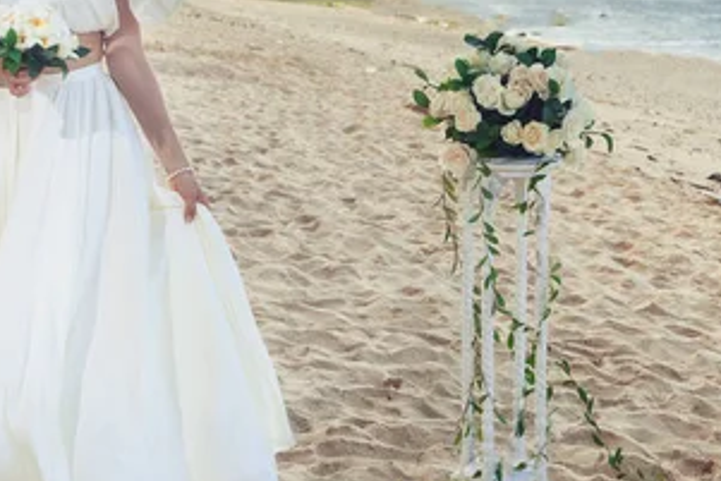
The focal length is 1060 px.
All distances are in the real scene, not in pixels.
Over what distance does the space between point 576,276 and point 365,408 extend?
237 cm

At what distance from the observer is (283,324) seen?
554 centimetres

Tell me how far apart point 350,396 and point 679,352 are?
1747 mm

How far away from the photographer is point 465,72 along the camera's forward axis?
128 inches

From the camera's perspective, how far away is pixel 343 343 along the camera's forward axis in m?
5.31

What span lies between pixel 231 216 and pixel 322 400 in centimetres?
305

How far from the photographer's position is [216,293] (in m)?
3.27

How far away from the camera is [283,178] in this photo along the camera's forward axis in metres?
8.58

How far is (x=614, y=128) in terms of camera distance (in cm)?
1271

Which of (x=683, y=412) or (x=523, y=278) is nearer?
(x=523, y=278)

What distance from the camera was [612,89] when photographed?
1794cm

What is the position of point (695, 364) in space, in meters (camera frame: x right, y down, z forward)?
(1.63, 0.60, 5.14)

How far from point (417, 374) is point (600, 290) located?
5.70 ft

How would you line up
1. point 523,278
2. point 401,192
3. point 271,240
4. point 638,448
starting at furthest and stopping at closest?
point 401,192
point 271,240
point 638,448
point 523,278

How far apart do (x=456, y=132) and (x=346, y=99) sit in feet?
32.3

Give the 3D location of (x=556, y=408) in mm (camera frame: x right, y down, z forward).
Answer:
(868, 737, 4717)

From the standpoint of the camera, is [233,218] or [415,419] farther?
[233,218]

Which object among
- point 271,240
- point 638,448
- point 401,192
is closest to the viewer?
point 638,448

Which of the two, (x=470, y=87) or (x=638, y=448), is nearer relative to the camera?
(x=470, y=87)

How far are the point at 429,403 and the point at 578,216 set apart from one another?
3621 millimetres

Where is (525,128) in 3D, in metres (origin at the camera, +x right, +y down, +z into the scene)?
(0.49, -0.33, 3.11)

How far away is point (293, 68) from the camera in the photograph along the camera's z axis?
15.5m

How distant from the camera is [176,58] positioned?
15.1m
